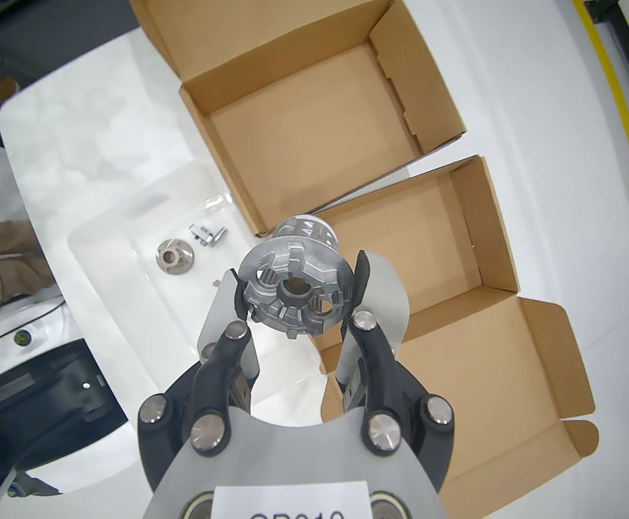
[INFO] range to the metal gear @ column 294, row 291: 0.112 m
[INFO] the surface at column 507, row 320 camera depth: 0.327 m
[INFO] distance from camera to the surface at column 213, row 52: 0.288 m
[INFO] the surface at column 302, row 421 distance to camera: 0.394 m
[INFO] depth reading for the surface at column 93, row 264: 0.281 m
